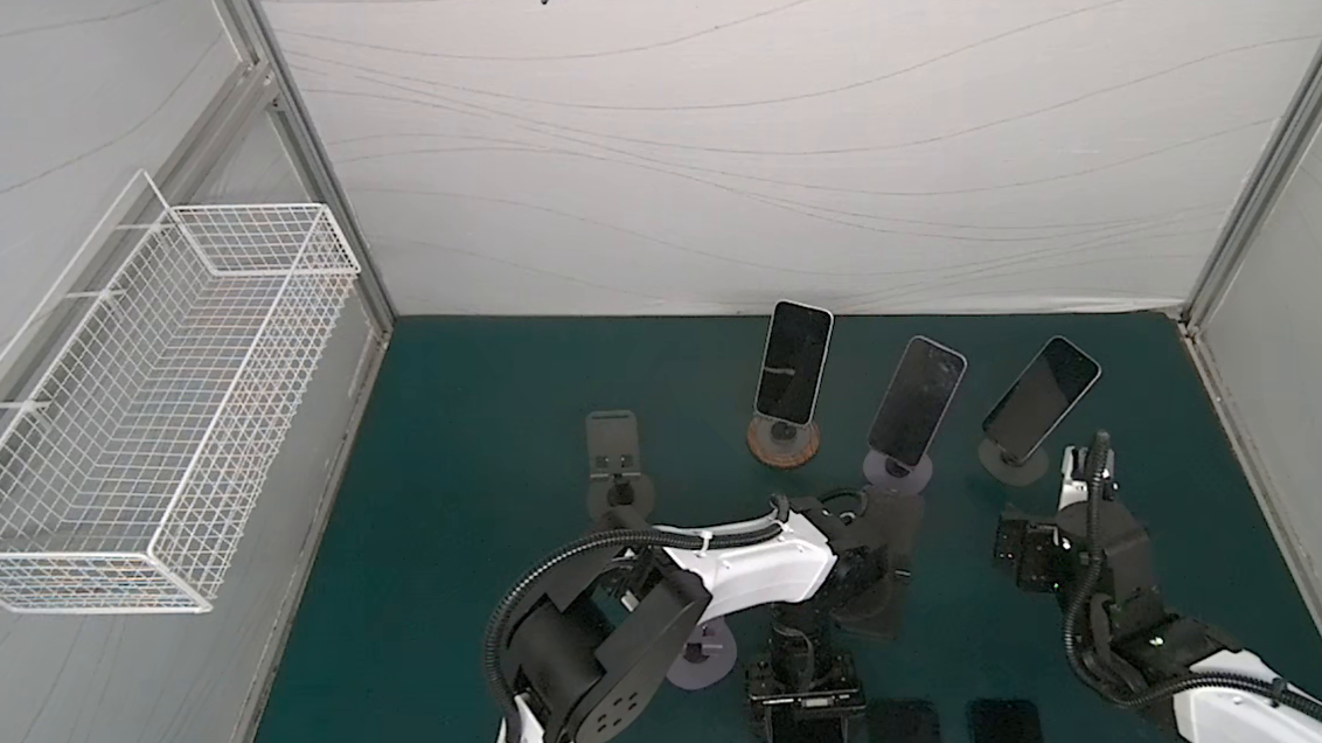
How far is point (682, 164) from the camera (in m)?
1.085
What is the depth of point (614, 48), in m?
0.963
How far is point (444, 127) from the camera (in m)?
1.034
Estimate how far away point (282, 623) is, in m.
0.994
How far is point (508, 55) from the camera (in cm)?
97.0
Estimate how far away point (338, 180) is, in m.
1.094
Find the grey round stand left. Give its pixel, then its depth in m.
(619, 497), 1.058 m
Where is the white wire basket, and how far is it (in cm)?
(119, 466), 69.1 cm
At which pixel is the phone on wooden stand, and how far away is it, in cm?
(805, 330), 100.8 cm
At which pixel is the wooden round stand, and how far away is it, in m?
(784, 445), 1.100 m
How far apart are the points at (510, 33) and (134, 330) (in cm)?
47.9
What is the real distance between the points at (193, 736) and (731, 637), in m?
0.539
